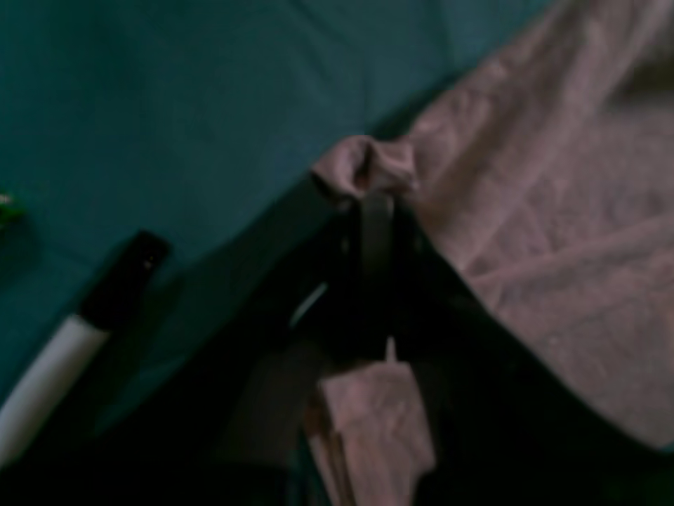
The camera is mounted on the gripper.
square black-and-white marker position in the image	Not in the image
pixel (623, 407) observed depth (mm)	208
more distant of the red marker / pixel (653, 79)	No red marker in this image
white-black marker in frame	True
